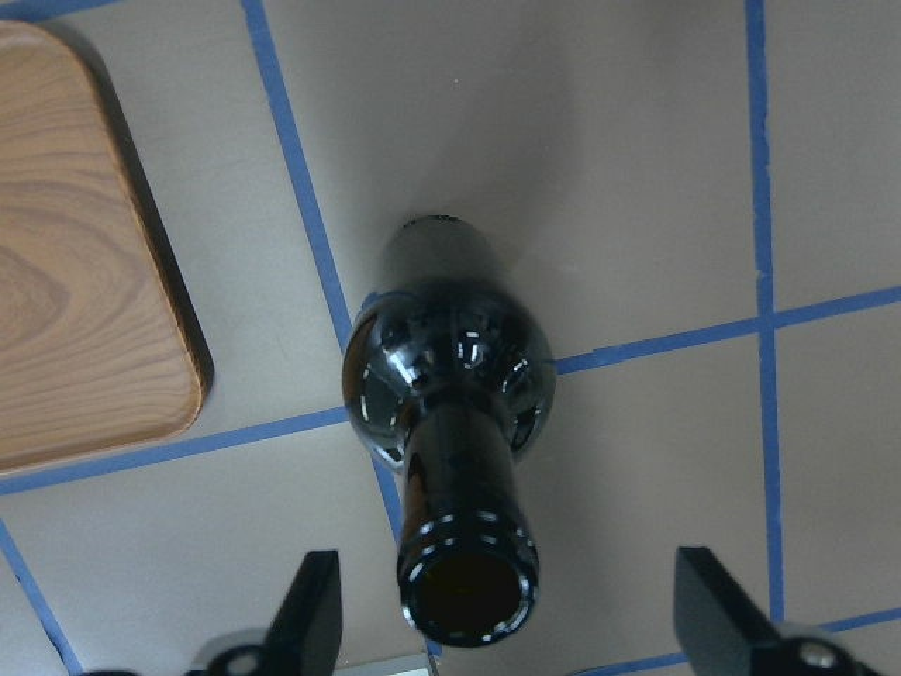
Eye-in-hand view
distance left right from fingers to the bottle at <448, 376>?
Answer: 0.6 inches to the left
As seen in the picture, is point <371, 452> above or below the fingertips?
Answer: above
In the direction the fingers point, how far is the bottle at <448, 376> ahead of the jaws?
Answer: 1.5 inches
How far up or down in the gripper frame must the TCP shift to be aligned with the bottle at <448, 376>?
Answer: 1.7 inches up
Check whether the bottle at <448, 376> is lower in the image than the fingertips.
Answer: no
